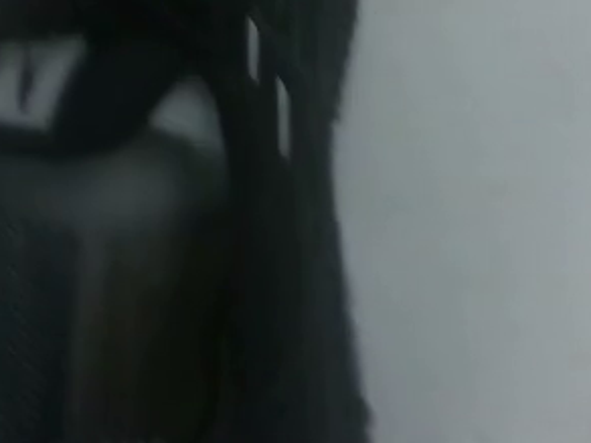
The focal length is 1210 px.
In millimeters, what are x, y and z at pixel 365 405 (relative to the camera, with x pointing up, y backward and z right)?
(-46, -309, 17)

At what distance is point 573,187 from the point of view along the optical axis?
31.4cm

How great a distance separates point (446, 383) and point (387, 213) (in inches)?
1.85

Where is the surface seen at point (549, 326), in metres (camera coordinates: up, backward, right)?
(-0.026, -0.305, 0.062)

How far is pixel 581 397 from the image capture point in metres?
0.30

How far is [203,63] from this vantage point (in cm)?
27.8

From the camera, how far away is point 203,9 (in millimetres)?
280

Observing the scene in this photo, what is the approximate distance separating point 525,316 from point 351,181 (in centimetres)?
5.8

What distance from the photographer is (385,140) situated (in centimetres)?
32.9

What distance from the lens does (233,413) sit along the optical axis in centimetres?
26.2

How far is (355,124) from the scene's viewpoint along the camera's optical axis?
33.3 centimetres

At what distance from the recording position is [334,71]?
31.4 cm

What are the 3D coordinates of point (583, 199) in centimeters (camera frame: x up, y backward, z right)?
(0.6, -31.2, 7.2)

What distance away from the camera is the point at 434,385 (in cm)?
30.7
